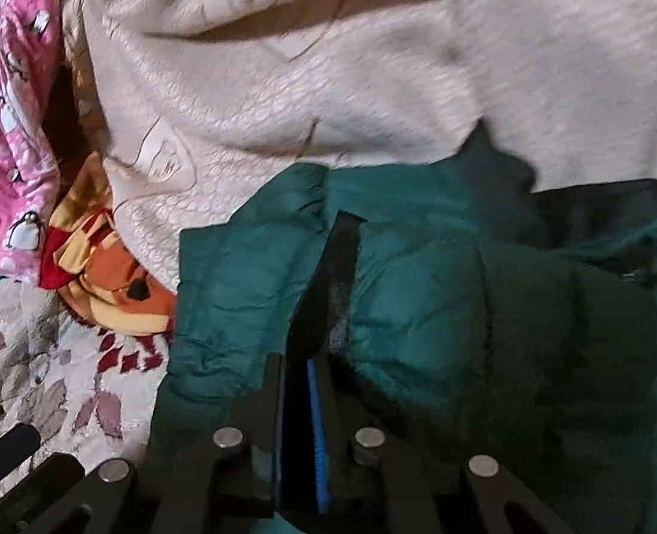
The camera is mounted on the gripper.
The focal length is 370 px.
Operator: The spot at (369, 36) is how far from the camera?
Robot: It's roughly 16.4 cm from the lens.
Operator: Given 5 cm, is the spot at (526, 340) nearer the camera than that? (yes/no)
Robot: No
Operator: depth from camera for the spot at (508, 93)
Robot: 12.0 cm, roughly.
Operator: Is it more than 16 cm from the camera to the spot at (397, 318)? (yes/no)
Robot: No
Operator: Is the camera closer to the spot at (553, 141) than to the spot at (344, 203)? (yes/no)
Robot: Yes
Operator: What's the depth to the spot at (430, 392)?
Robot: 11.2 cm, roughly.
